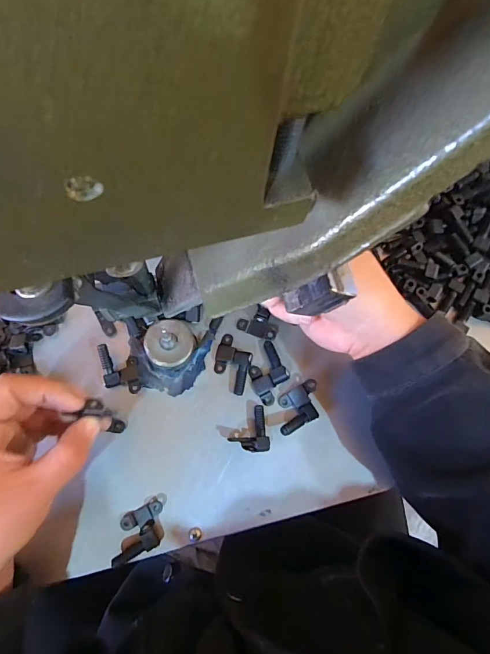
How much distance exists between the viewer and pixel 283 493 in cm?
30.2

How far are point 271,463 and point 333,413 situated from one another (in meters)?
0.066

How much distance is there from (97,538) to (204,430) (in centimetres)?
11.4

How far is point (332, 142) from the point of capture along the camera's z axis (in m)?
0.115

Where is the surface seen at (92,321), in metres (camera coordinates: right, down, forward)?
(-0.133, -0.004, 0.326)

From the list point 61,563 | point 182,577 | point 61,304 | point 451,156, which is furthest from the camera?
point 182,577

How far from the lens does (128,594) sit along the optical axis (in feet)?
1.343

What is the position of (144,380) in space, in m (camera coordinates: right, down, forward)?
(-0.084, 0.045, 0.317)

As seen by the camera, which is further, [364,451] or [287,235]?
[364,451]

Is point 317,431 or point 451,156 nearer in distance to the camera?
point 451,156

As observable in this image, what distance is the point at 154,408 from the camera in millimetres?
312

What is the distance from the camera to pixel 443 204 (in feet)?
1.177

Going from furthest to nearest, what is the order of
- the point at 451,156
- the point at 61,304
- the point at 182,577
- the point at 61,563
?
the point at 182,577
the point at 61,563
the point at 61,304
the point at 451,156

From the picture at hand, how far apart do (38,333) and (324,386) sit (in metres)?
0.248

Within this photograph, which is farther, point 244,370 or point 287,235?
point 244,370

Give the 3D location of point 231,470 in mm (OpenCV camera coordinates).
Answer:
(-12, 115, 304)

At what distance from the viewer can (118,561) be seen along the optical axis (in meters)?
0.270

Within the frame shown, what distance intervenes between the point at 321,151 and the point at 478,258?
295 mm

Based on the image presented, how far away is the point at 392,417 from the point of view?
10.51 inches

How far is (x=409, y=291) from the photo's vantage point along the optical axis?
13.63 inches

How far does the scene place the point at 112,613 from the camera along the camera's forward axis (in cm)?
39.4

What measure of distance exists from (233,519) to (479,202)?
34.6cm

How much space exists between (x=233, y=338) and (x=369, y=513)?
26.2cm
